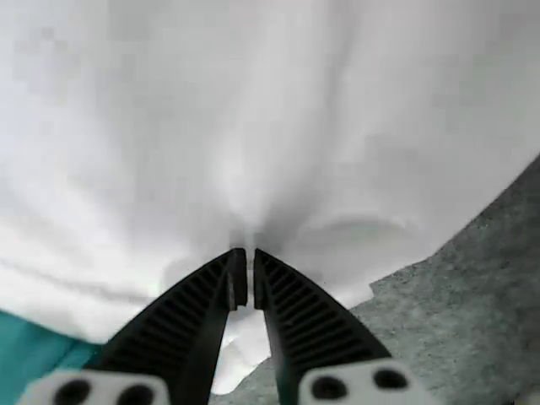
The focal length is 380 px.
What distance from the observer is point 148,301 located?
0.511ft

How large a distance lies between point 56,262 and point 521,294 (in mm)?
199

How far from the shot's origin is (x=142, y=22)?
10.8 cm

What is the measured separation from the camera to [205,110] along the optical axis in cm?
12.1

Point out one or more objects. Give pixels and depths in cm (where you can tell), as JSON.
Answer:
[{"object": "plain white cloth shirt", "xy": [278, 126], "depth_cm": 12.6}, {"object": "crumpled teal cloth shirt", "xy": [25, 346]}, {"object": "grey carpet-like table", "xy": [472, 321], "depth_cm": 18.0}]

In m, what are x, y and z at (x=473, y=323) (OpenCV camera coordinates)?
(0.100, 0.058, 0.180)

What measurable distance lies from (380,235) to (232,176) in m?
0.06

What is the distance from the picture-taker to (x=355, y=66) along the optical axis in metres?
0.12

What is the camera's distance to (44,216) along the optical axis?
13.5 centimetres

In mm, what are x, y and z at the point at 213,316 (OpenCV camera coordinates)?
(-13, 33, 106)

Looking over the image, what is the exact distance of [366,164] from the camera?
13.6cm

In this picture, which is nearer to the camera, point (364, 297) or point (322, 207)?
point (322, 207)

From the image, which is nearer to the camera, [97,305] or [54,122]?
[54,122]

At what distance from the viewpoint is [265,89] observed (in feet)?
0.39

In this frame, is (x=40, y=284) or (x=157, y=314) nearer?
(x=157, y=314)

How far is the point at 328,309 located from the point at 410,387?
30mm

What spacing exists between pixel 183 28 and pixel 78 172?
5.8 centimetres

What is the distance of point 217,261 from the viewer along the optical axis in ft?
0.41
